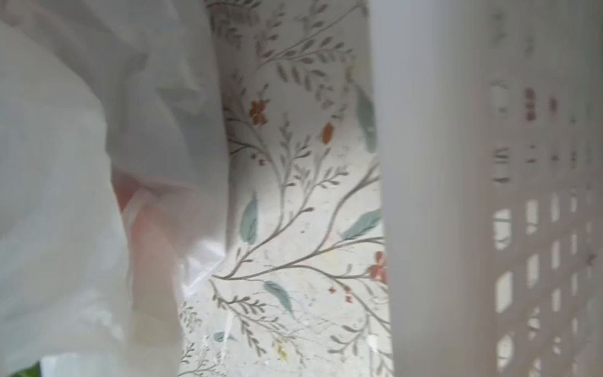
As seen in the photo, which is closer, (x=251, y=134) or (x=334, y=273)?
(x=334, y=273)

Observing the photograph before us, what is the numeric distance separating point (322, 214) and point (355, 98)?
57 millimetres

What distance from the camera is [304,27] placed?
19.4 centimetres

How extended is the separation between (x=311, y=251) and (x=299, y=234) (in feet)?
0.04

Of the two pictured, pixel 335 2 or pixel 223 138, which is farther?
pixel 223 138

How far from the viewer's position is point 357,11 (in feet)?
0.58

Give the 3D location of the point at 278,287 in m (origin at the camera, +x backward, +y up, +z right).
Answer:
(-0.221, -0.056, -0.013)

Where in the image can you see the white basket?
(430, 195)

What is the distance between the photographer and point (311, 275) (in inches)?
8.07

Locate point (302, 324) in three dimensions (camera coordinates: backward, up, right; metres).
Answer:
(-0.212, -0.075, 0.001)

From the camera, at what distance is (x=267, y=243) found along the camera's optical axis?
0.22 meters

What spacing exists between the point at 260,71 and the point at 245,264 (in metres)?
0.11

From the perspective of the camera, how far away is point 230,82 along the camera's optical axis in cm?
22.9

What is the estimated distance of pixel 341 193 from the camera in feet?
0.62

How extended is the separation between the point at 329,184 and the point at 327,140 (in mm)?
21

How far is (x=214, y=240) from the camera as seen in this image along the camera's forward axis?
0.772 feet

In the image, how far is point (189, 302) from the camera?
27.5 centimetres
